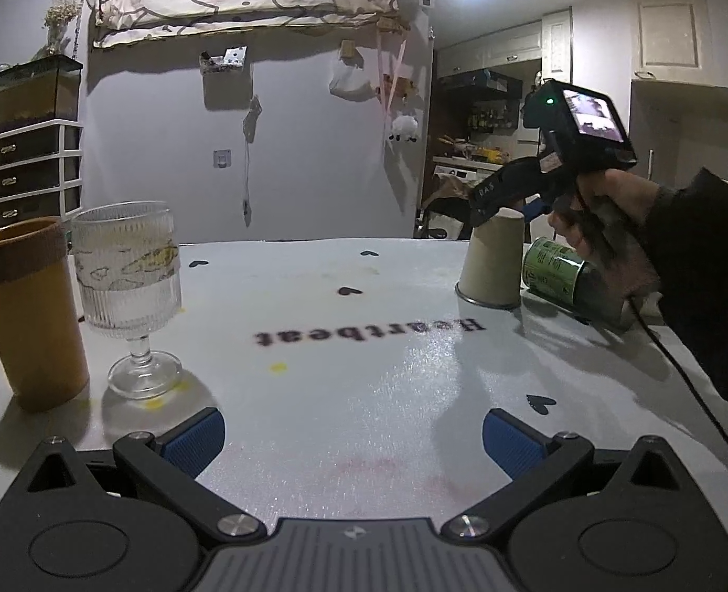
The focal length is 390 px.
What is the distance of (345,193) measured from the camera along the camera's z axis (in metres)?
1.26

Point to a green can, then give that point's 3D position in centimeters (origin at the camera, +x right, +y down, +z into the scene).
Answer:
(558,273), at (24.2, -3.1, 44.3)

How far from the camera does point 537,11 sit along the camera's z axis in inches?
69.10

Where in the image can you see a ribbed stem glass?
(128,283)

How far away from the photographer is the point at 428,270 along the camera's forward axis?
54.8 cm

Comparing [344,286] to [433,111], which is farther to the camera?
[433,111]

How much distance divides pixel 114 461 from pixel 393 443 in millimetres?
169

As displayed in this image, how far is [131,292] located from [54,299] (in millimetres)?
62

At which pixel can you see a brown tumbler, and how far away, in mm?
(29, 315), 177 mm

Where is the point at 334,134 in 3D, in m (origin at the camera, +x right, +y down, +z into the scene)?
(-0.092, -0.519, 1.180)

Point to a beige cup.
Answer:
[492,263]

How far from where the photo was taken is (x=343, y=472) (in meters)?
0.19

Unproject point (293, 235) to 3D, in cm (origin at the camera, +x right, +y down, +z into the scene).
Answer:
(-23.1, -19.8, 126.2)

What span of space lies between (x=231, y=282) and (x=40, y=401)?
27.8 centimetres

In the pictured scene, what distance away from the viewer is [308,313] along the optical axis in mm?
381

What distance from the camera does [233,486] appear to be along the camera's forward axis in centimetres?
17.4

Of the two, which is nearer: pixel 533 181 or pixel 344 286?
pixel 533 181

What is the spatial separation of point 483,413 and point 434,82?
12.206ft

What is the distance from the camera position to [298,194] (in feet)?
4.00

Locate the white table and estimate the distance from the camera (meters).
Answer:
(354, 357), 0.310 meters

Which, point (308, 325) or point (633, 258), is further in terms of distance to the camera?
point (308, 325)

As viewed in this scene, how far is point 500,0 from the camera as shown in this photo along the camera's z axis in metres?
1.76
